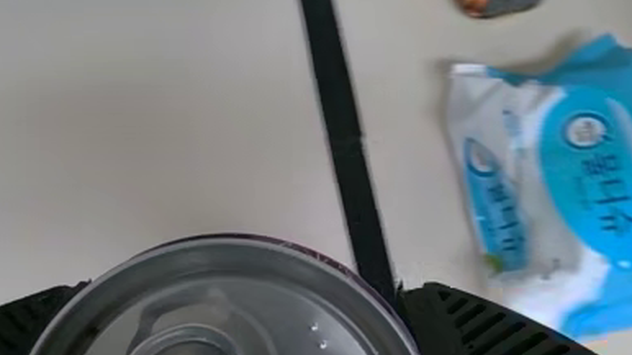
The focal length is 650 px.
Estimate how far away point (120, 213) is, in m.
0.328
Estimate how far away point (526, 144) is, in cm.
28.1
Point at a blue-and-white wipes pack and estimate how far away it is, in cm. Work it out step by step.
Location: (557, 146)
Opposite edges: (540, 76), (612, 331)
Span in pixels = √((612 − 540)² + (331 − 76)²) = 265 px
Actual span ≈ 12.1 cm
Depth = focal length × actual span / span in pixels = 650 × 12.1 / 265 = 29.7 cm
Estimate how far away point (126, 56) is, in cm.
34.1
